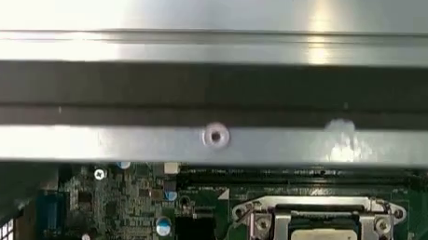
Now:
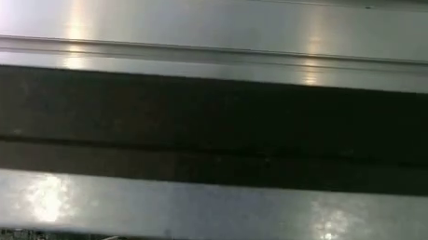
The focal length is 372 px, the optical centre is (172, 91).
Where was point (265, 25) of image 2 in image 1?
[357, 8]
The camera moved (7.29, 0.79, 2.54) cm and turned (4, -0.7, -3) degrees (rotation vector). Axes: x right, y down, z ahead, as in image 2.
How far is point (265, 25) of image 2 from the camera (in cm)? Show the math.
In image 1: (357, 8)
Lens distortion: small
With the camera's turn undone = (357, 8) rotated by (-4, 0.7, 3) degrees = (364, 44)
Parallax in x = 364 − 265 = 99 px
Pixels from centre = 364 − 172 = 192 px
Depth = (focal length × move right − pixels from centre × move ahead) / parallax = (372 × 7.29 − 192 × 2.54) / 99 = (2711.88 − 487.68) / 99 = 2224.2 / 99 = 22.5 cm
